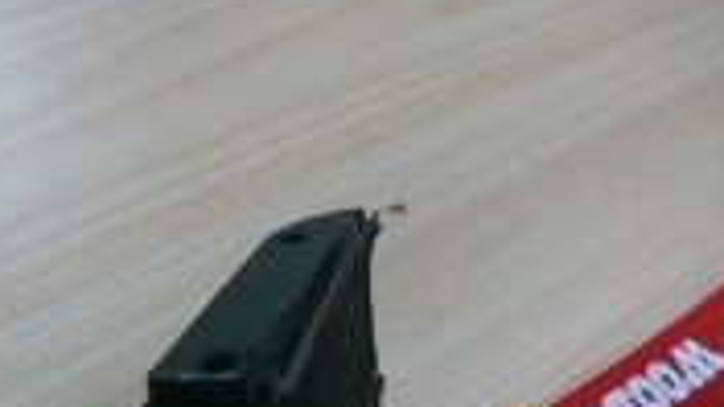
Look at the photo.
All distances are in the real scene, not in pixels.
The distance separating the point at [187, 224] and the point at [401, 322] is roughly 4 centimetres.
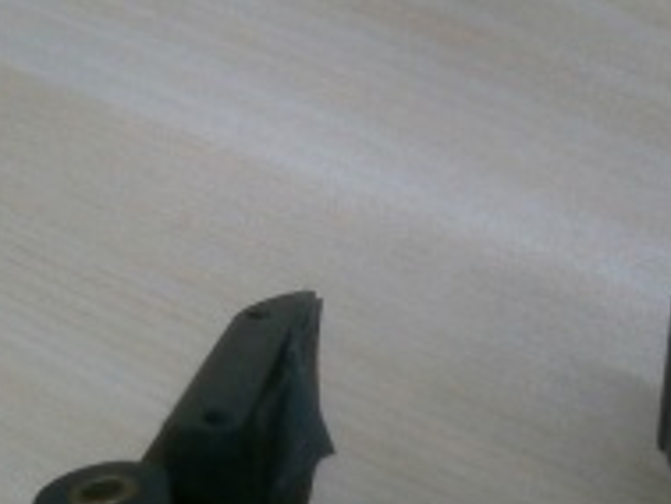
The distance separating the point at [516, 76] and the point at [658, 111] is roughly 3 centimetres.
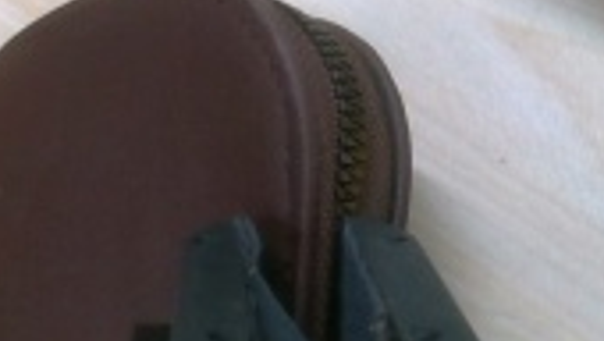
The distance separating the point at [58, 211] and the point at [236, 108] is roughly 6 centimetres.
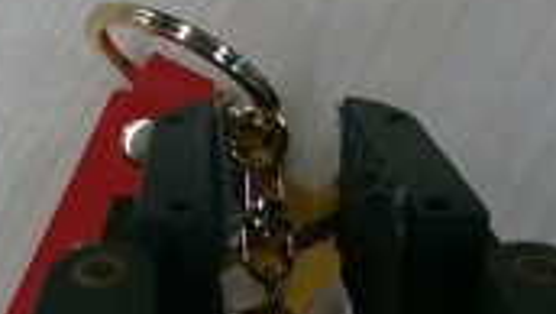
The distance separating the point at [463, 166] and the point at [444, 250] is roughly 5 centimetres.
